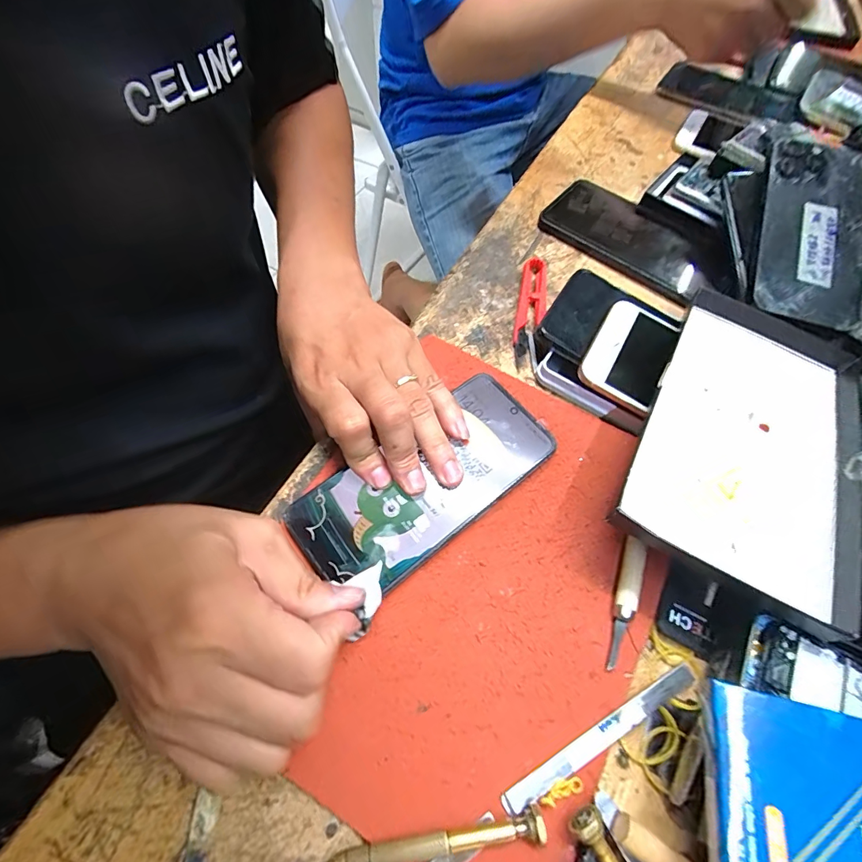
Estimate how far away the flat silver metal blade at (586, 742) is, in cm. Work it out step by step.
Edge pixels: (504, 809), (690, 670)
Physical size across the line of sight ≈ 11.1 cm
Size in pixels = √((690 - 504)² + (809 - 670)²) = 232 px
Focal length ≈ 430 px
Depth = focal length · physical size / size in pixels = 430 · 11.1 / 232 = 20.6 cm
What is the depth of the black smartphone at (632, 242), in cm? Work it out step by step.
Edge pixels: (549, 204), (706, 288)
Physical size across the line of sight ≈ 15.4 cm
Size in pixels = √((706 - 549)² + (288 - 204)²) = 178 px
Depth = focal length · physical size / size in pixels = 430 · 15.4 / 178 = 37.2 cm
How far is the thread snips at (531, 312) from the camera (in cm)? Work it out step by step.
Edge pixels: (537, 256), (519, 369)
Physical size across the line of sight ≈ 8.7 cm
Size in pixels = √((537 - 519)² + (369 - 256)²) = 114 px
Depth = focal length · physical size / size in pixels = 430 · 8.7 / 114 = 32.8 cm
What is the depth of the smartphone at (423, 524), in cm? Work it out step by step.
Edge pixels: (311, 566), (529, 412)
Physical size across the line of sight ≈ 15.9 cm
Size in pixels = √((529 - 311)² + (566 - 412)²) = 267 px
Depth = focal length · physical size / size in pixels = 430 · 15.9 / 267 = 25.6 cm
